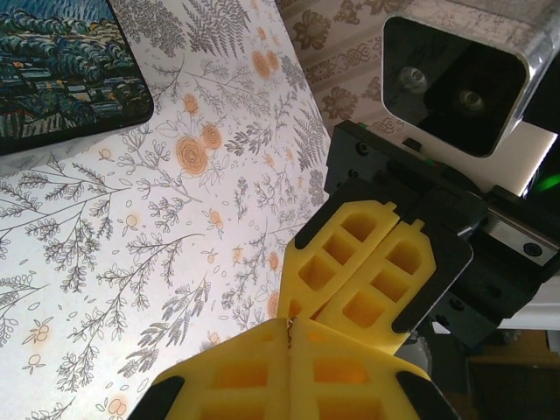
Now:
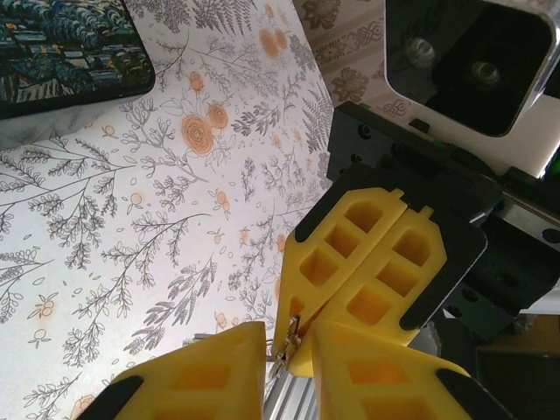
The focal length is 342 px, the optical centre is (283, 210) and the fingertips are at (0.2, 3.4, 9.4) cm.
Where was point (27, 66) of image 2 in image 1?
[32, 102]
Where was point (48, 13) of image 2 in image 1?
[53, 50]
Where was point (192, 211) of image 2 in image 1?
[187, 231]
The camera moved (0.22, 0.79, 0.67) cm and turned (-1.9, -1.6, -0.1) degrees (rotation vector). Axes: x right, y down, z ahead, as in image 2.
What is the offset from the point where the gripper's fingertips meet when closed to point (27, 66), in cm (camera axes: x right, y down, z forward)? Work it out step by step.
Same point in image 1: (32, 102)
Lens distortion: small
With the camera's turn undone = (32, 102) rotated by (1.9, 1.6, 0.1) degrees = (44, 91)
Parallax in y = 91 - 66 = 25 px
Pixels from centre = 91 - 210 = -119 px
Depth = (focal length * move down - pixels from centre * move ahead) / parallax = (342 * 0.79 - (-119) * 0.67) / 25 = (270.18 - (-79.73)) / 25 = 349.91 / 25 = 14.0 cm
Right of the camera ~ -10.6 cm
Down from the camera ~ -6.0 cm
From the fingertips = (right, down, depth) - fingertips = (-10.6, -6.0, 14.0) - (0.2, 3.4, 9.4) = (-10.8, -9.4, 4.6) cm
Between the fingers? no
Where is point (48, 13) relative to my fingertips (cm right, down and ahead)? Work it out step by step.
Same point in image 1: (53, 50)
Lens distortion: small
With the camera's turn undone = (53, 50) rotated by (1.9, 1.6, 0.1) degrees = (63, 39)
Parallax in y = 39 - 13 = 26 px
Pixels from centre = 39 - 210 = -171 px
Depth = (focal length * move down - pixels from centre * move ahead) / parallax = (342 * 0.79 - (-171) * 0.67) / 26 = (270.18 - (-114.57)) / 26 = 384.75 / 26 = 14.8 cm
Right of the camera ~ -10.3 cm
Down from the camera ~ -8.6 cm
From the fingertips = (right, down, depth) - fingertips = (-10.3, -8.6, 14.8) - (0.2, 3.4, 9.4) = (-10.5, -12.0, 5.4) cm
Between the fingers? no
